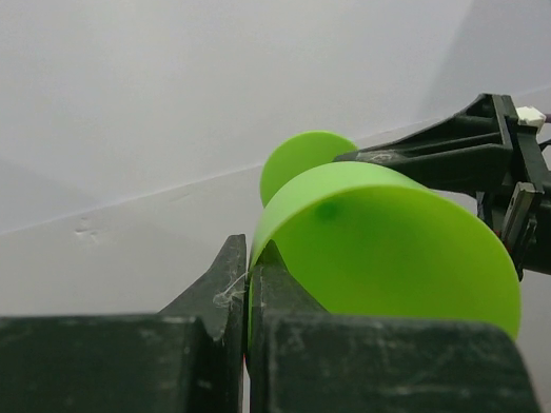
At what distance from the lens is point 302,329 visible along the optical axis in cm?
3.5

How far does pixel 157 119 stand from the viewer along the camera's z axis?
53.4 cm

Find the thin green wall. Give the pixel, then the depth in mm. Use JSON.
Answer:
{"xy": [390, 249], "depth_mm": 171}

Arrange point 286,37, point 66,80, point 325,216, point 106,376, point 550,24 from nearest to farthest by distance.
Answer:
point 106,376 → point 325,216 → point 66,80 → point 286,37 → point 550,24

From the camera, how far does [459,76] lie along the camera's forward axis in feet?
2.15

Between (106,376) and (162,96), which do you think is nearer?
(106,376)

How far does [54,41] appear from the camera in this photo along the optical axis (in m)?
0.51

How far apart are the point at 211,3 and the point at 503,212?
0.49 m

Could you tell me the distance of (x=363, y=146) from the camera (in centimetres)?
60.4

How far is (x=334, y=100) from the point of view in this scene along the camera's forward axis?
1.967 feet

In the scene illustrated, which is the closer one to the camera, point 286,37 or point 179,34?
point 179,34

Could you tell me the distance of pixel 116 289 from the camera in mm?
498

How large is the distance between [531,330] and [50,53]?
79.6 centimetres

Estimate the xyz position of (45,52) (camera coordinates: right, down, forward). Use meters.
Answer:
(-0.294, -0.197, 0.505)

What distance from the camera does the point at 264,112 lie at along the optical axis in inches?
22.55

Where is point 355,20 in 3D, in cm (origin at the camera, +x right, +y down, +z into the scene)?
(12.0, -27.9, 61.8)

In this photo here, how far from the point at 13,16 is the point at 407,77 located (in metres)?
0.55

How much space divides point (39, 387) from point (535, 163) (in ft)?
0.78
